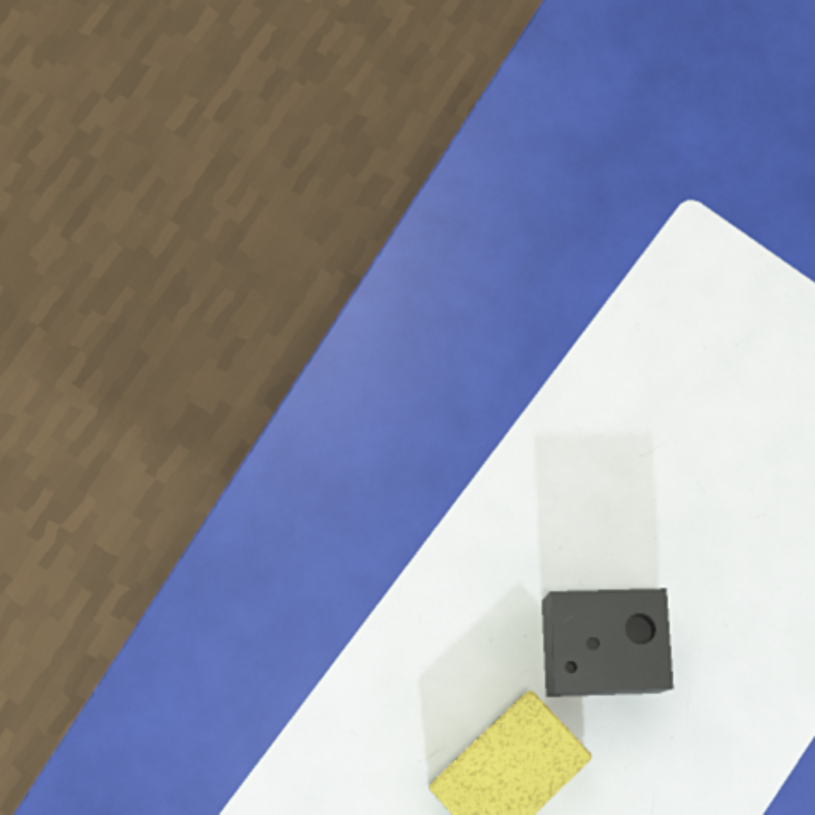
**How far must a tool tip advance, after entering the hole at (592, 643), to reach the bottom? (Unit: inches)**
0.2

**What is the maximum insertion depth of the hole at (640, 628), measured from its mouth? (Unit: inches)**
0.7

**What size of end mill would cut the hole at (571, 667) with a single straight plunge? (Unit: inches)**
0.3

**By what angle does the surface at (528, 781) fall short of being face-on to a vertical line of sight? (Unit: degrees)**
0

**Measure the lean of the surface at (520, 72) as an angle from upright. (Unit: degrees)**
90

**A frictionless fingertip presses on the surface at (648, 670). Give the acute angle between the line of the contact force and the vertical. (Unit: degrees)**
0

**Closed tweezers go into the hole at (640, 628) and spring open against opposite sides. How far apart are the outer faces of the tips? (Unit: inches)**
0.8

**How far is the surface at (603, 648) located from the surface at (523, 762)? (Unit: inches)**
3.5

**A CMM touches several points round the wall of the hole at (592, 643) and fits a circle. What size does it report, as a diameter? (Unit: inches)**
0.3

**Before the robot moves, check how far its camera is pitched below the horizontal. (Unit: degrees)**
76

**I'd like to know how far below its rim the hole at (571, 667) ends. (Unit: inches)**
0.6

